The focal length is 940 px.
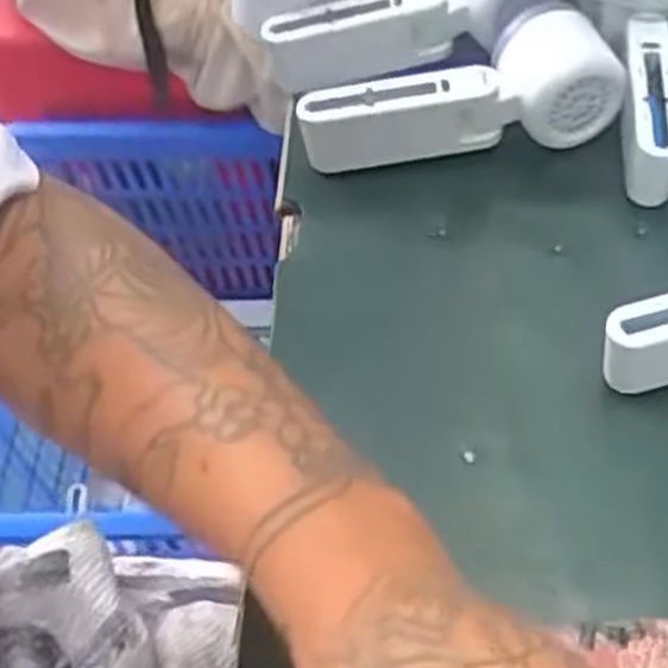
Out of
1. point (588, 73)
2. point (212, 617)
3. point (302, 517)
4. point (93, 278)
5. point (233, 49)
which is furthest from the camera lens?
point (233, 49)

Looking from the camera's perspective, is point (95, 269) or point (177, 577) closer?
point (95, 269)

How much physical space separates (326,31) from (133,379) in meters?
0.281

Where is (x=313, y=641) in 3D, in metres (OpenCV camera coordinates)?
(-0.005, 0.080, 0.244)

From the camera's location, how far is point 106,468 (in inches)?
12.80

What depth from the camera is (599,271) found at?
453 millimetres

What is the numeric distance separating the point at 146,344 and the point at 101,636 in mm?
260

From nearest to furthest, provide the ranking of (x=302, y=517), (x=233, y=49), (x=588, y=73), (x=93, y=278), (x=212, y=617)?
(x=302, y=517), (x=93, y=278), (x=588, y=73), (x=212, y=617), (x=233, y=49)

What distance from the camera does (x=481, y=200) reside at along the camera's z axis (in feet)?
1.603

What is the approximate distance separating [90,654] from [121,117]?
27.65 inches

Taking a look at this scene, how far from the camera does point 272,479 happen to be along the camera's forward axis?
27.2 centimetres

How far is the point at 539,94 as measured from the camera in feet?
1.547

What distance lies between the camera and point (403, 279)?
473mm

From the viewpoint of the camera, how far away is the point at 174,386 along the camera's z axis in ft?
0.983

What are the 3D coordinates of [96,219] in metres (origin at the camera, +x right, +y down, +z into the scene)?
(-0.084, -0.041, 0.355)

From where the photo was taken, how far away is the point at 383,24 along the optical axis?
519 mm

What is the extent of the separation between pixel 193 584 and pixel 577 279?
0.953ft

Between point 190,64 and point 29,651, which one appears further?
point 190,64

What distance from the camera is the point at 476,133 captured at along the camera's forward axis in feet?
1.602

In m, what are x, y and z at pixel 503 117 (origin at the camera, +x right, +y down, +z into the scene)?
(0.088, -0.112, 0.486)

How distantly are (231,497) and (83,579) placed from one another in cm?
28.3

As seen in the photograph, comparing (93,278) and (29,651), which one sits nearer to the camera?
(93,278)

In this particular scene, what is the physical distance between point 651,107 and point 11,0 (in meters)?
0.816
